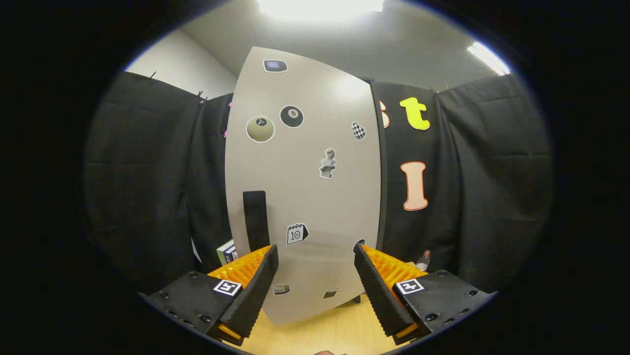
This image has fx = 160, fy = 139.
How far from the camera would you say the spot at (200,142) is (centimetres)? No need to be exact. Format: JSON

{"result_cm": 82}

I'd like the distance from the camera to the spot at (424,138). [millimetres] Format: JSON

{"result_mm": 822}

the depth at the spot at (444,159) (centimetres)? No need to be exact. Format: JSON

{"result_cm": 79}

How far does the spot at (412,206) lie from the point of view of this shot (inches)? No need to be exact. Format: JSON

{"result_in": 32}

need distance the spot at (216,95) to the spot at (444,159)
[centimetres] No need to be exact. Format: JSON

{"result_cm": 237}

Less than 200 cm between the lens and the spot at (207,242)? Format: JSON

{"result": true}

